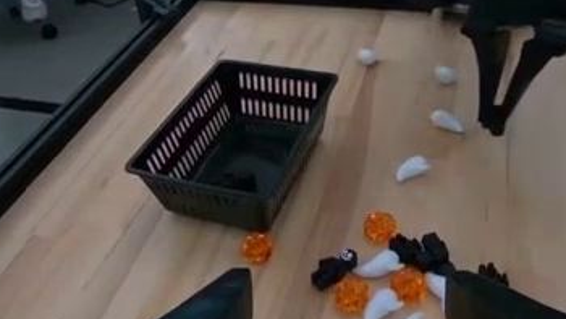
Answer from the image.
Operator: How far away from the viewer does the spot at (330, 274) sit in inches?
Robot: Roughly 13.5 inches.
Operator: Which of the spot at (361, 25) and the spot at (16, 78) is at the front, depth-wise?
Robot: The spot at (361, 25).
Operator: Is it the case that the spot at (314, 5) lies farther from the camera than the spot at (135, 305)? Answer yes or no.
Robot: Yes.
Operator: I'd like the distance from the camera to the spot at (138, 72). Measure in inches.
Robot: Roughly 23.5 inches.
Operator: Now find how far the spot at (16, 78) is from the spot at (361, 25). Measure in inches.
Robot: Roughly 83.1 inches.
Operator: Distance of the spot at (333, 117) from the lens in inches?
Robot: Roughly 19.4 inches.
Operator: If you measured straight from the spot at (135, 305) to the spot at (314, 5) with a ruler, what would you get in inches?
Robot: Roughly 18.3 inches.
